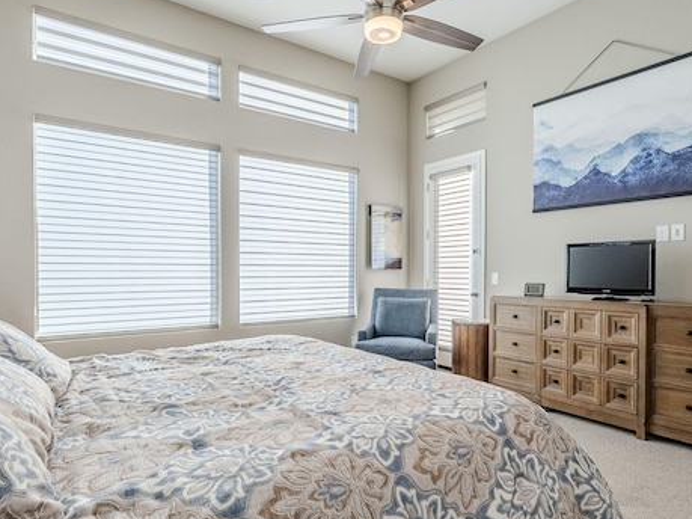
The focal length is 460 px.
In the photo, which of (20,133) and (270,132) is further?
(270,132)

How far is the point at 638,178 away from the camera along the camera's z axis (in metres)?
3.53

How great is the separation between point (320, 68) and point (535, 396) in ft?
12.4

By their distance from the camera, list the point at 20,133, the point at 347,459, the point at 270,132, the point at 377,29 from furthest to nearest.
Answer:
the point at 270,132, the point at 20,133, the point at 377,29, the point at 347,459

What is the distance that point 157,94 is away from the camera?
3885mm

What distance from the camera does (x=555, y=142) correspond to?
4089mm

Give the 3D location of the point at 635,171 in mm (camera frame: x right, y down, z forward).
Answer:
(2198, -665, 3545)

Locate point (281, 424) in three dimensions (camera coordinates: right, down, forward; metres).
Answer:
(-0.19, 0.49, 1.33)

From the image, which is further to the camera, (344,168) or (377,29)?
(344,168)

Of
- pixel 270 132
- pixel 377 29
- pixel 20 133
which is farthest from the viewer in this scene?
pixel 270 132

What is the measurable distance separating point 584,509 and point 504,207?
3465mm

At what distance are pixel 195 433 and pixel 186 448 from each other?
9cm

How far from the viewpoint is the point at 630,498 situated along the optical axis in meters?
2.26

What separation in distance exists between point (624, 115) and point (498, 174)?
1196 millimetres

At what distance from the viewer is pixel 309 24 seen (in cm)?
291

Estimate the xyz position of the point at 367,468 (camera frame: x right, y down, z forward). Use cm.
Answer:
(5, 50, 107)

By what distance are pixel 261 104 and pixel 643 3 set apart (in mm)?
3231

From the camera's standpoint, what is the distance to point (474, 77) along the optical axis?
4.85 meters

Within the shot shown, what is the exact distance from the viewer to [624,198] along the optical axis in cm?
360

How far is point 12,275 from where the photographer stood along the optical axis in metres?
3.24

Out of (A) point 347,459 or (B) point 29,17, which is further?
(B) point 29,17

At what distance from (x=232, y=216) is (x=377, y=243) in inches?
69.3

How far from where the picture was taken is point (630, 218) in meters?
3.59
